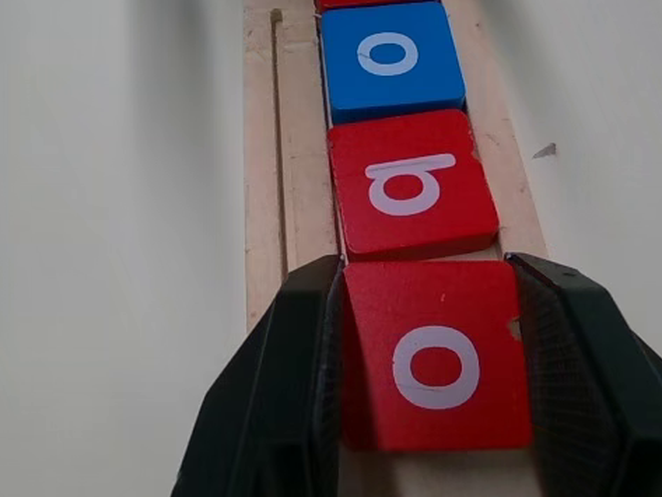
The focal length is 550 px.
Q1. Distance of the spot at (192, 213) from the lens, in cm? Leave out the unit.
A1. 13

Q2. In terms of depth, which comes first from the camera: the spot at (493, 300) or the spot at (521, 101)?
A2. spot at (493, 300)

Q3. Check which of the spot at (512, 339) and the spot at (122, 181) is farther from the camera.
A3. spot at (122, 181)

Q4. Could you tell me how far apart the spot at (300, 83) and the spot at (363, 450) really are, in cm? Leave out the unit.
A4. 8

